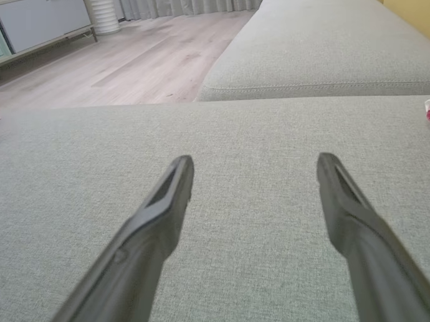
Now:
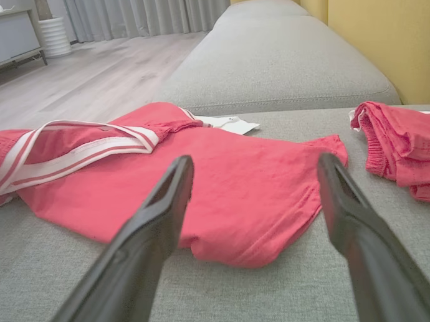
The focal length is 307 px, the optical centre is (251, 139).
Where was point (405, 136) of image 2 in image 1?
out of view
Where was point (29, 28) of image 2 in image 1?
[81, 5]
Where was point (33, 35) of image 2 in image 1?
[85, 12]
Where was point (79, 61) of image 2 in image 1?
[127, 39]
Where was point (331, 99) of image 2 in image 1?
[392, 85]
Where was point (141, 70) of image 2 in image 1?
[186, 48]
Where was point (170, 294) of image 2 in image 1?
[243, 284]
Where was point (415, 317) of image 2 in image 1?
on the gripper
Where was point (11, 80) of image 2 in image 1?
[64, 56]
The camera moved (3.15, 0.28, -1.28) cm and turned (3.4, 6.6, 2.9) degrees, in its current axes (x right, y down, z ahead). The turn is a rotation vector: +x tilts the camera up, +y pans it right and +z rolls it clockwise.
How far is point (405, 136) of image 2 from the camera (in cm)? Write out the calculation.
Same point in image 1: out of view, so can't triangulate
Estimated depth ~ 25.1 cm
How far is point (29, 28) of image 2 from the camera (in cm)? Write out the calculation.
Same point in image 1: (81, 5)
Lens distortion: too large to triangulate
Estimated depth ~ 258.2 cm
